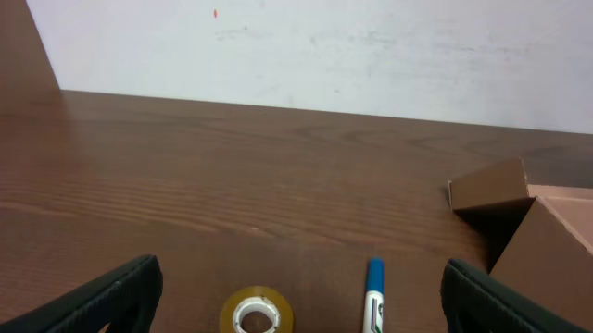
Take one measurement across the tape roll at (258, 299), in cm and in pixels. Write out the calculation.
Real size ≈ 5.3 cm
Opposite edges: (222, 309), (291, 309)
Size in the image = 291 - 222 = 69 px
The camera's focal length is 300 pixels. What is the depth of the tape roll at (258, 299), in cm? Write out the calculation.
Distance from the camera = focal length * real size / size in the image = 300 * 5.3 / 69 = 23.0 cm
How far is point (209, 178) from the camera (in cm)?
40.2
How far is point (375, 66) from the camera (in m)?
0.538
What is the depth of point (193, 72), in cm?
58.4
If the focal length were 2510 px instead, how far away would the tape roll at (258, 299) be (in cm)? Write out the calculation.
Distance from the camera = focal length * real size / size in the image = 2510 * 5.3 / 69 = 192.8 cm
